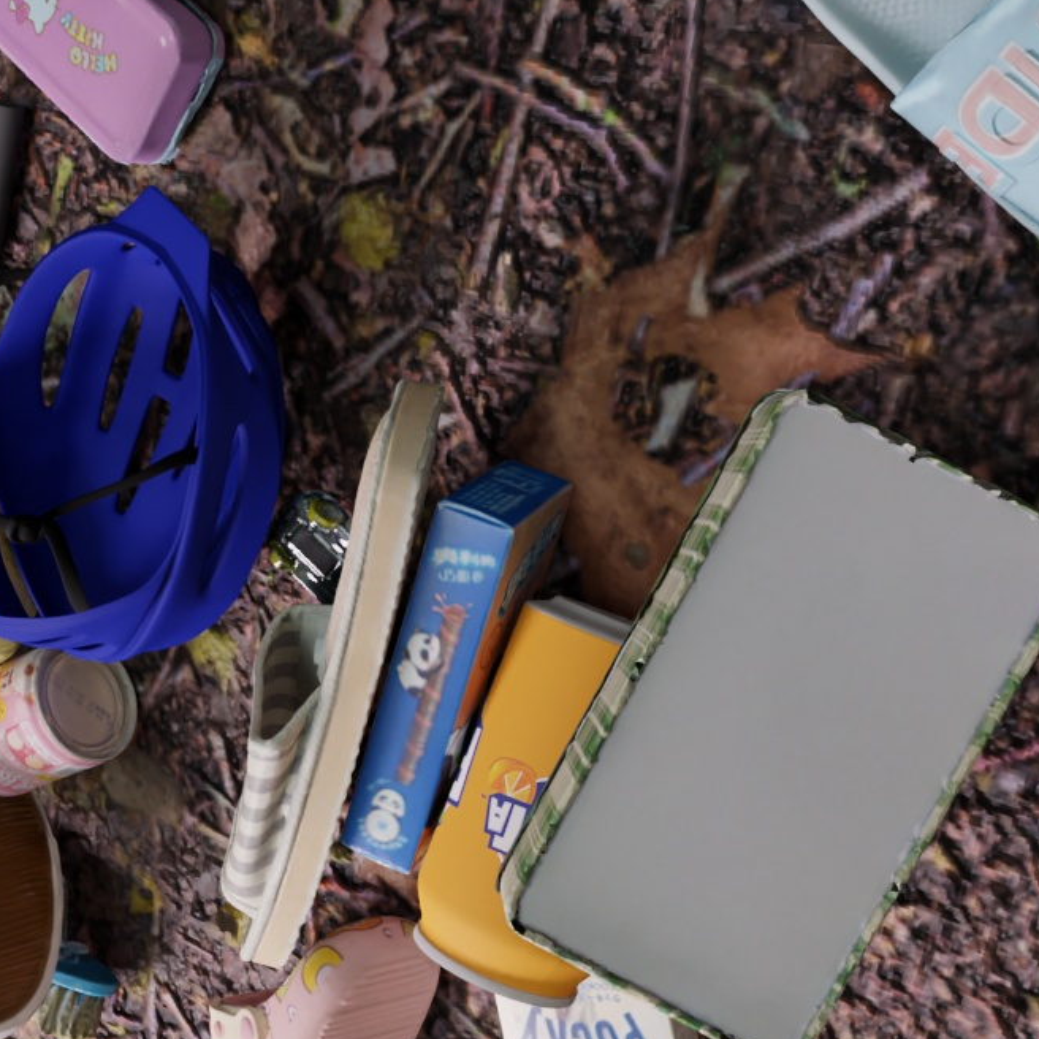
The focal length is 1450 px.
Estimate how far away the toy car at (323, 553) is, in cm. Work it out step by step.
Opposite edges: (276, 513), (410, 567)
Real span across the view ≈ 6.4 cm
Span in pixels = sqrt((410 - 276)^2 + (567 - 513)^2) = 144 px
Depth = focal length * real span / span in pixels = 1450 * 6.4 / 144 = 64.4 cm
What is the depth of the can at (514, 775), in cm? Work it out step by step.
Opposite edges: (543, 598), (494, 993)
Real span across the view ≈ 15.2 cm
Span in pixels = sqrt((543 - 494)^2 + (993 - 598)^2) = 398 px
Depth = focal length * real span / span in pixels = 1450 * 15.2 / 398 = 55.4 cm
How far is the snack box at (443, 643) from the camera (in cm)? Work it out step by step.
Opposite edges: (523, 464), (365, 859)
Real span across the view ≈ 17.1 cm
Span in pixels = sqrt((523 - 365)^2 + (859 - 464)^2) = 425 px
Depth = focal length * real span / span in pixels = 1450 * 17.1 / 425 = 58.3 cm
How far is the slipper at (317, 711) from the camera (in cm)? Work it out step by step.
Opposite edges: (402, 381), (239, 957)
Real span across the view ≈ 24.5 cm
Span in pixels = sqrt((402 - 239)^2 + (957 - 381)^2) = 599 px
Depth = focal length * real span / span in pixels = 1450 * 24.5 / 599 = 59.3 cm
